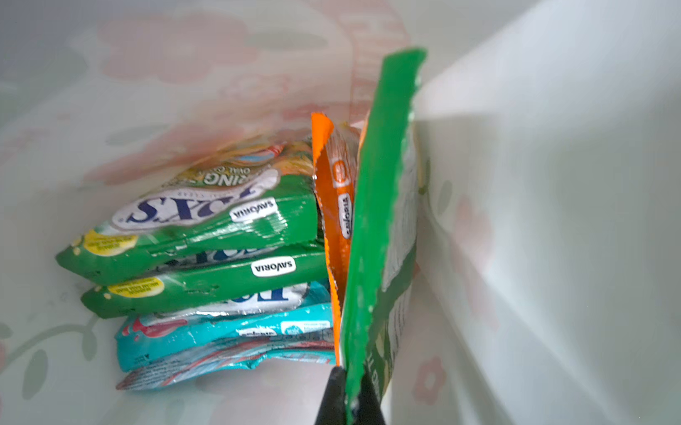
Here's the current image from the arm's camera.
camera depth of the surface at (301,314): 17.3 cm
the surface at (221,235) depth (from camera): 15.9 cm
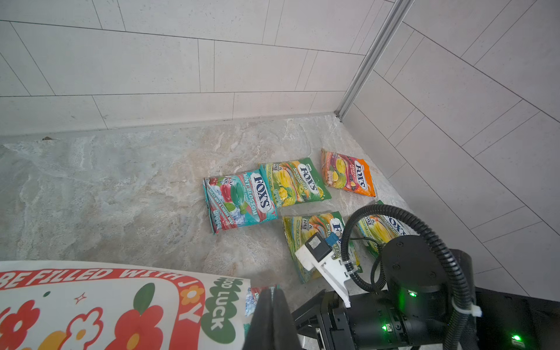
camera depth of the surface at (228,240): 40.4 cm
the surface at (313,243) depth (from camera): 27.1 cm
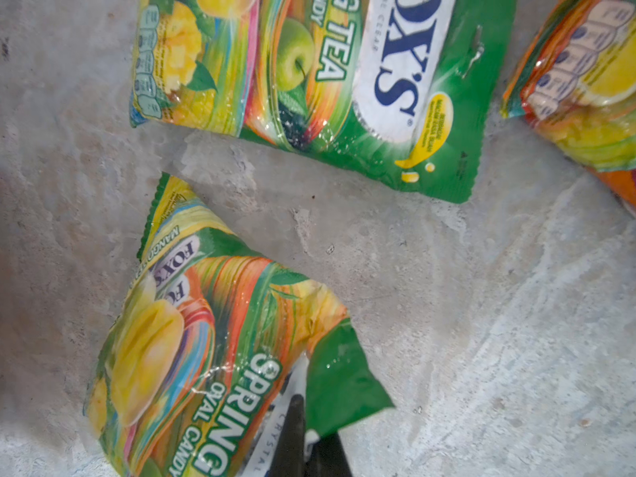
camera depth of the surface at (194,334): 9.0 cm
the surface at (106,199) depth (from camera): 14.9 cm
